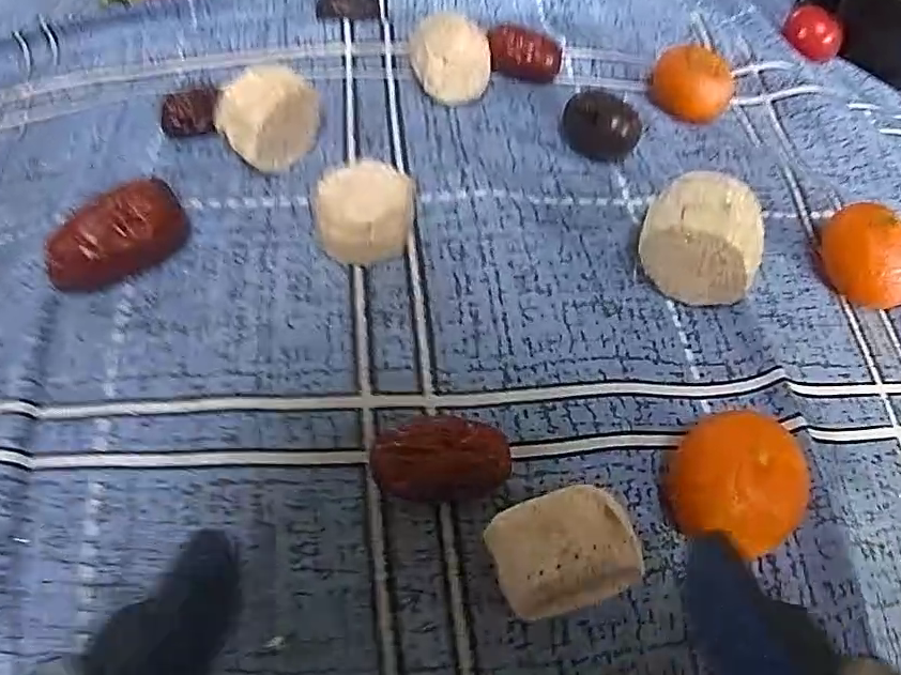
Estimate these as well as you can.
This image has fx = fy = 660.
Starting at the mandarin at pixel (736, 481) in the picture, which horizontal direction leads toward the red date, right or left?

left

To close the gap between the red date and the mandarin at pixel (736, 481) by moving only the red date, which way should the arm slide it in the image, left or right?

right

